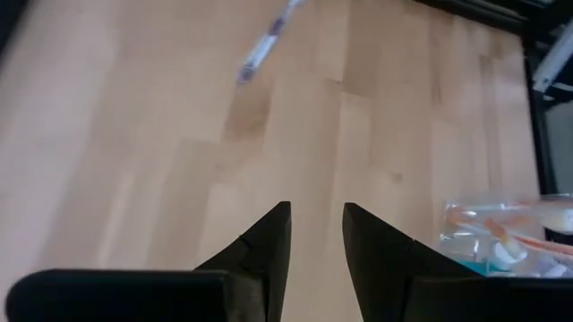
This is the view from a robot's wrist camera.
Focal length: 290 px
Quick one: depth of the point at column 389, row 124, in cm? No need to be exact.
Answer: Around 40 cm.
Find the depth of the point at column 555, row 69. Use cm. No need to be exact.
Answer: Approximately 48 cm.
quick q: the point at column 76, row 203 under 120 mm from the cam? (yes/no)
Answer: No
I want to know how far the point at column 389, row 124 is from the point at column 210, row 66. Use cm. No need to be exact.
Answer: I get 25 cm.
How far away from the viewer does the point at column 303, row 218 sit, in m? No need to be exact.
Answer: The depth is 0.34 m.
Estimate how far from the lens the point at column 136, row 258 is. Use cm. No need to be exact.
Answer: I'd say 29 cm.
